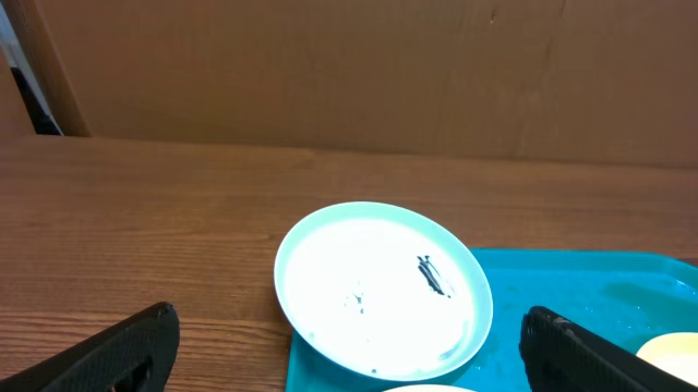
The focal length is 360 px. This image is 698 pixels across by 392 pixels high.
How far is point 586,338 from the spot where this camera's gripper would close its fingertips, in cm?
5.5

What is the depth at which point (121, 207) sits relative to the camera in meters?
0.43

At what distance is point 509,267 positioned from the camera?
0.37 metres

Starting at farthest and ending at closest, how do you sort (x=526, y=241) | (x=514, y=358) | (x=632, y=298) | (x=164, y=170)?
(x=164, y=170), (x=526, y=241), (x=632, y=298), (x=514, y=358)

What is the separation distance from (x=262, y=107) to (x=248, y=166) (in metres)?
0.11

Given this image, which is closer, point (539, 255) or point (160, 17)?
point (539, 255)

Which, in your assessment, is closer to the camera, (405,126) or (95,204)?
(95,204)

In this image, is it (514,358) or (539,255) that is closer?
(514,358)

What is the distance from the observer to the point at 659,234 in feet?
1.45

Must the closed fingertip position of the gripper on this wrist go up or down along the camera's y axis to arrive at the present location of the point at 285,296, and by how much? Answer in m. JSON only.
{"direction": "down", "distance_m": 0.044}

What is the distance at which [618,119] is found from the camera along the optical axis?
1.926ft

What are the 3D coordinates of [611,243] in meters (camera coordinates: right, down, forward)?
(0.312, 0.056, 0.419)

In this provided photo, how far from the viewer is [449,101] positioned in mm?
569

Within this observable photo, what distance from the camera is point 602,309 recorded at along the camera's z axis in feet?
1.06

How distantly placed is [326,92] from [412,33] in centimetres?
15.6

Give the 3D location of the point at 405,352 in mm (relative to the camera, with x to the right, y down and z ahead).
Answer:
(42, 118, 268)

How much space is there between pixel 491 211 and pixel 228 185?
0.35 metres

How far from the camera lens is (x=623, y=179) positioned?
58.0cm

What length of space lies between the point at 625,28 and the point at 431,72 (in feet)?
0.93

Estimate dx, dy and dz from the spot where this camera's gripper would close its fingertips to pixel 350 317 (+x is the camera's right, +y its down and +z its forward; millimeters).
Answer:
(1, 63, 188)

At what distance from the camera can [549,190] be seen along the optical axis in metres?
0.53

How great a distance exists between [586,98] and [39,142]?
89.4cm

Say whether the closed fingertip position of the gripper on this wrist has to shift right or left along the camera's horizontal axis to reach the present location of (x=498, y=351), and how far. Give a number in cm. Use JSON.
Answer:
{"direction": "right", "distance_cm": 11.9}

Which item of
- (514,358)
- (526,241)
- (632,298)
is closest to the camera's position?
(514,358)

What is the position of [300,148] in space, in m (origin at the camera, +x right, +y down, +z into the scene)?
(-0.086, -0.084, 0.612)

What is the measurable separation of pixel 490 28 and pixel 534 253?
0.33 meters

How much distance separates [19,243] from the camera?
360 millimetres
